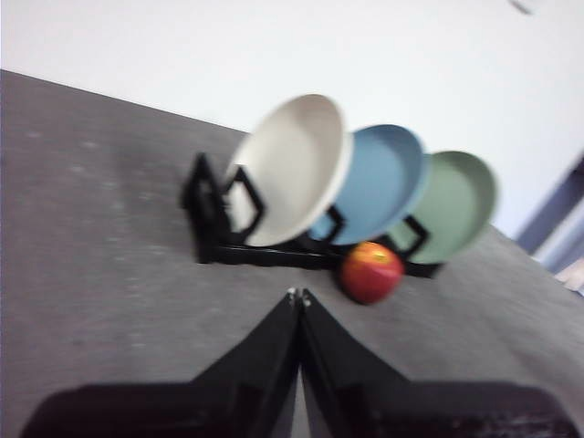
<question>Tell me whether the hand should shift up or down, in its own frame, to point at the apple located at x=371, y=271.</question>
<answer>down</answer>
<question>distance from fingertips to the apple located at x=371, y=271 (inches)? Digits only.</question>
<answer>14.8</answer>
